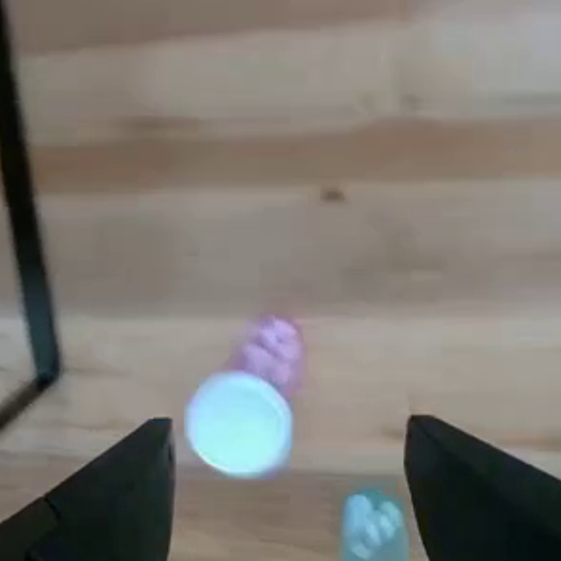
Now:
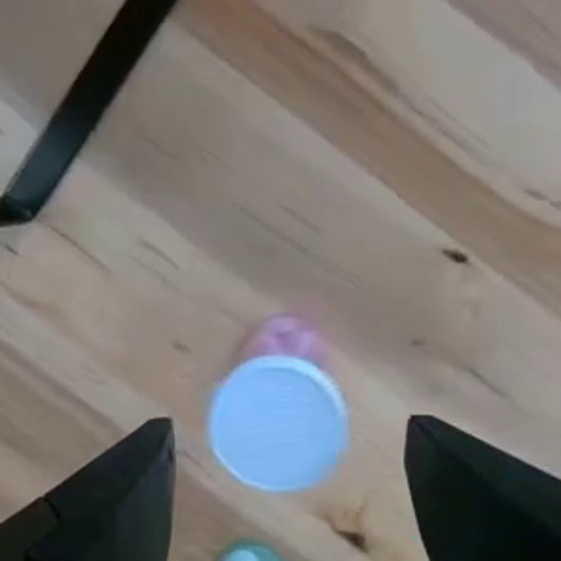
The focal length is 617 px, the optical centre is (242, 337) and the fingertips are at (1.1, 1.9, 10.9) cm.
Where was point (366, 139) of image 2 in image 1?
[210, 168]
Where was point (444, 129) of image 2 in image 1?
[252, 120]
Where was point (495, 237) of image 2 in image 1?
[347, 161]
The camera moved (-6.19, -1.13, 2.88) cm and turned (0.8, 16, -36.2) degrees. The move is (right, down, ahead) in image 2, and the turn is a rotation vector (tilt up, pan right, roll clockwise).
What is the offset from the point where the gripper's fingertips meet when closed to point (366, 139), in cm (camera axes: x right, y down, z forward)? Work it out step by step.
Match in image 1: (210, 168)
Lens distortion: small
Without the rotation = (210, 168) rotated by (-0.8, -16, 36.2) degrees = (152, 132)
Shift in x = 152 - 366 = -214 px
Pixels from centre = 152 - 242 = -90 px
Depth = (focal length · move right - pixels from centre · move ahead) / shift = (617 · (-6.19) - (-90) · 2.88) / (-214) = (-3819.23 - (-259.2)) / (-214) = -3560.03 / (-214) = 16.6 cm
Right of the camera = (x - centre x) · depth / focal length = (366 - 242) · 16.6 / 617 = 3.3 cm
Down from the camera = (y - centre y) · depth / focal length = (139 - 337) · 16.6 / 617 = -5.3 cm
From the fingertips = (right, down, depth) - fingertips = (3.3, -5.3, 16.6) - (1.1, 1.9, 10.9) = (2.2, -7.2, 5.7) cm
Between the fingers? no
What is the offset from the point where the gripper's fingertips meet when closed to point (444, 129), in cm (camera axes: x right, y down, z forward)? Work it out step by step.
Match in image 1: (252, 120)
Lens distortion: small
Without the rotation = (252, 120) rotated by (-0.8, -16, 36.2) degrees = (214, 123)
Shift in x = 214 - 444 = -230 px
Pixels from centre = 214 - 242 = -28 px
Depth = (focal length · move right - pixels from centre · move ahead) / shift = (617 · (-6.19) - (-28) · 2.88) / (-230) = (-3819.23 - (-80.64)) / (-230) = -3738.59 / (-230) = 16.3 cm
Right of the camera = (x - centre x) · depth / focal length = (444 - 242) · 16.3 / 617 = 5.3 cm
Down from the camera = (y - centre y) · depth / focal length = (129 - 337) · 16.3 / 617 = -5.5 cm
From the fingertips = (right, down, depth) - fingertips = (5.3, -5.5, 16.3) - (1.1, 1.9, 10.9) = (4.2, -7.4, 5.4) cm
Between the fingers? no
